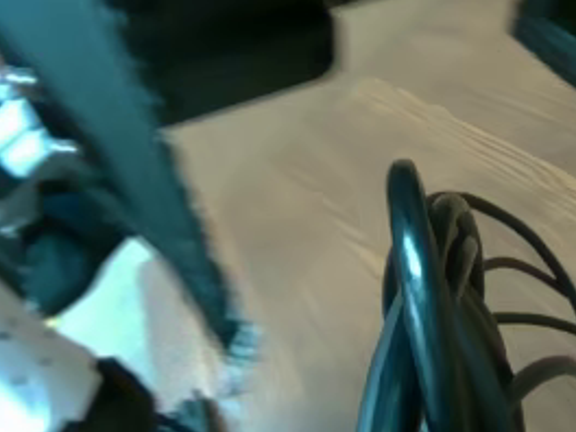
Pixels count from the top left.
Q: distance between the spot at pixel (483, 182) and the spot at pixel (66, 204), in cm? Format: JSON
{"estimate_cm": 342.5}
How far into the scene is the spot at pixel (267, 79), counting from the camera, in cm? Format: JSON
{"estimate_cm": 17.7}
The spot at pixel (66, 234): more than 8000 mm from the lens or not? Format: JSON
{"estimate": false}
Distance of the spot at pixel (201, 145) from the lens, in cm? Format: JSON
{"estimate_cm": 105.0}
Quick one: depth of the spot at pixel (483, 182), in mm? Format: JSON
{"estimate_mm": 633}
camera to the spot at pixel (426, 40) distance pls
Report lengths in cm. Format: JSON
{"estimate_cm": 97.2}
